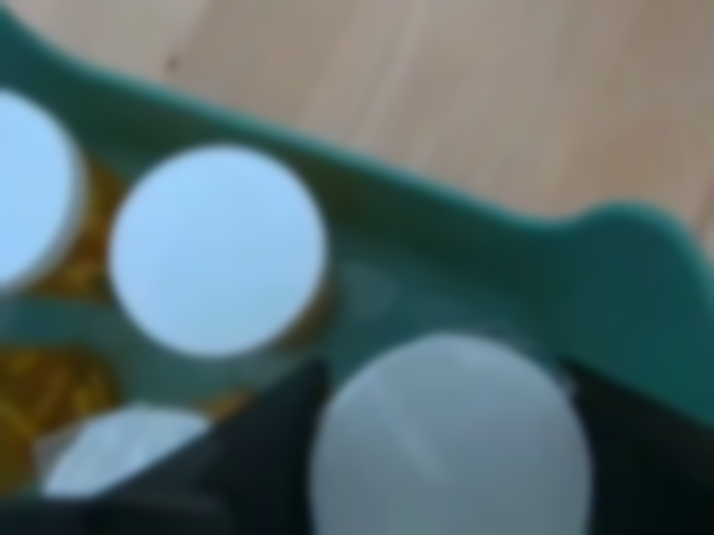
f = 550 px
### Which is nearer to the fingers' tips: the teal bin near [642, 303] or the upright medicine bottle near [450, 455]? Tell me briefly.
closer: the upright medicine bottle

